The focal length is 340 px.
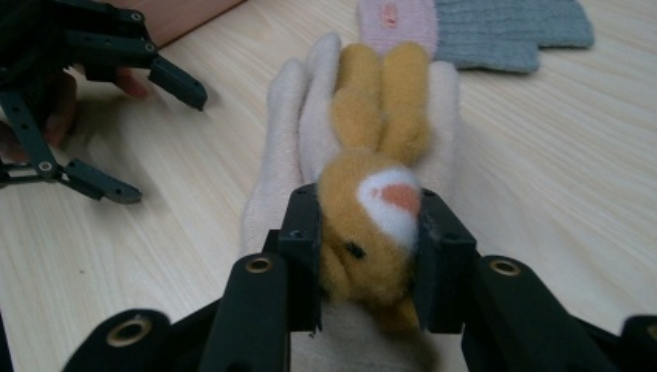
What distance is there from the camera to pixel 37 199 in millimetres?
236

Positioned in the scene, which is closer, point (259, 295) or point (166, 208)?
point (259, 295)

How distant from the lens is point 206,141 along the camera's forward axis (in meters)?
0.237

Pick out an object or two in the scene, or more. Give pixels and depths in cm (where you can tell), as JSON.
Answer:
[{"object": "yellow plush glove", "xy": [372, 225], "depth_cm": 8.2}, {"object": "cream glove", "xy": [287, 155]}]

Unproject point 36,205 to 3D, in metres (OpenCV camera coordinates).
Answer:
(-0.204, 0.013, 0.234)

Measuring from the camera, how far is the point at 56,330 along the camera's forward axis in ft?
0.612

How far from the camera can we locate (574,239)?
0.166 metres

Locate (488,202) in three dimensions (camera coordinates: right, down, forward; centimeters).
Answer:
(8.8, 0.8, 18.2)

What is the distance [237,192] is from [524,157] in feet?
0.562

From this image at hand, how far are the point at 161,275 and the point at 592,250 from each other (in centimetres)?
22.7

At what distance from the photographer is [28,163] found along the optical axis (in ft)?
0.591

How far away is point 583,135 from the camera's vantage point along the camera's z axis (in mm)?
191

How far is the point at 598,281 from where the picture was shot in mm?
155

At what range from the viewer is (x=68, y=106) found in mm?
237

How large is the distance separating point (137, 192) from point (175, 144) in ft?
0.162

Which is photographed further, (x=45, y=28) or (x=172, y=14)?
(x=172, y=14)

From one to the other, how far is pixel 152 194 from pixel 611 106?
11.42 inches
